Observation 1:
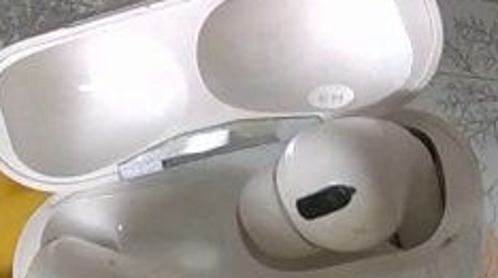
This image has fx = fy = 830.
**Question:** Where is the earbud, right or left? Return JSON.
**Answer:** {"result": "right"}

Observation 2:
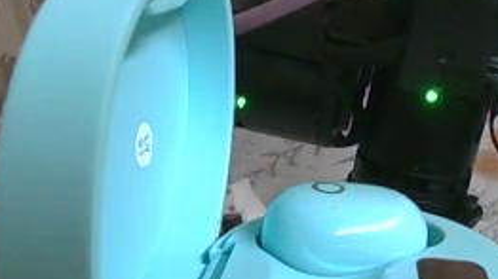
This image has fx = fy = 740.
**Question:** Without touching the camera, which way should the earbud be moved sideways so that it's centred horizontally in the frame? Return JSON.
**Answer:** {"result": "left"}

